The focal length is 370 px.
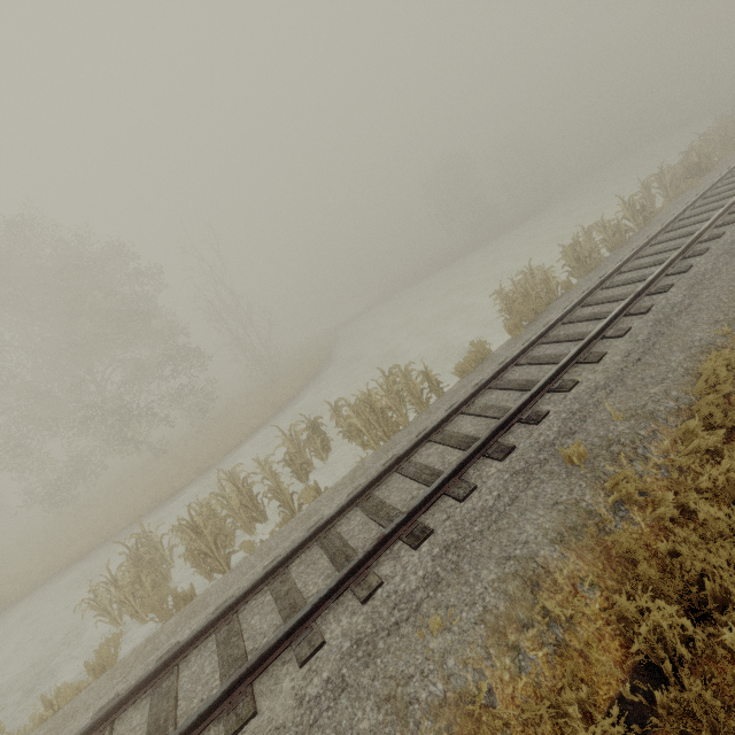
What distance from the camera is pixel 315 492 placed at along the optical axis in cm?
886

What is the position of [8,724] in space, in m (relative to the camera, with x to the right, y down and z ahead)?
(-7.86, 7.81, 8.05)

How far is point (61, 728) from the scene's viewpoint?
19.6 feet

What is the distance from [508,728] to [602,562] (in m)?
1.94

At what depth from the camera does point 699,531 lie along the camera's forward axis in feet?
12.5

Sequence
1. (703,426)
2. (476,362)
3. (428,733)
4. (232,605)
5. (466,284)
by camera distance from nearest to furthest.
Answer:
1. (428,733)
2. (703,426)
3. (232,605)
4. (476,362)
5. (466,284)

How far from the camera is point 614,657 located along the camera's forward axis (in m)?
3.58

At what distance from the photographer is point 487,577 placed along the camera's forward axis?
4449 mm

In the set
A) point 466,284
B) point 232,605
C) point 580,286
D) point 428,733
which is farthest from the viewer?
point 466,284

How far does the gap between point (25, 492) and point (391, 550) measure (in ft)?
85.9

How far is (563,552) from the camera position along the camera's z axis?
4.33 meters

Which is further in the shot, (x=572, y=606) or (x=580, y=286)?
(x=580, y=286)

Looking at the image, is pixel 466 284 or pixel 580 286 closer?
pixel 580 286

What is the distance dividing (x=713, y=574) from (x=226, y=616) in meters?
6.43

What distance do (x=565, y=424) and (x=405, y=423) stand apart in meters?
4.32

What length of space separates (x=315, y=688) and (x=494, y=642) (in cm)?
212

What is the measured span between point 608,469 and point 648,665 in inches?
83.6

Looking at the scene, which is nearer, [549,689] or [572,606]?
[549,689]

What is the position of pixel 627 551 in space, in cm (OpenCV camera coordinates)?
(298, 211, 421)

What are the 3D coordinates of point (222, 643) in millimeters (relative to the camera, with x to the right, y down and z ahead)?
(-2170, 4125, 5488)
